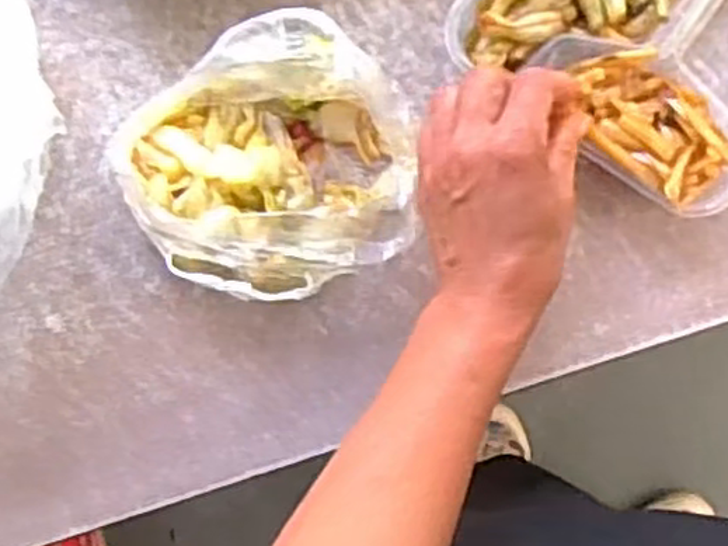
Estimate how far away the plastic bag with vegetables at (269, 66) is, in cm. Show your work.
Endpoints: (106, 157), (416, 157)
Actual size ≈ 17.0 cm
Size in pixels = 416 − 106 = 310 px
Focal length ≈ 920 px
Depth = focal length × actual size ÷ size in pixels = 920 × 17.0 ÷ 310 = 50.5 cm
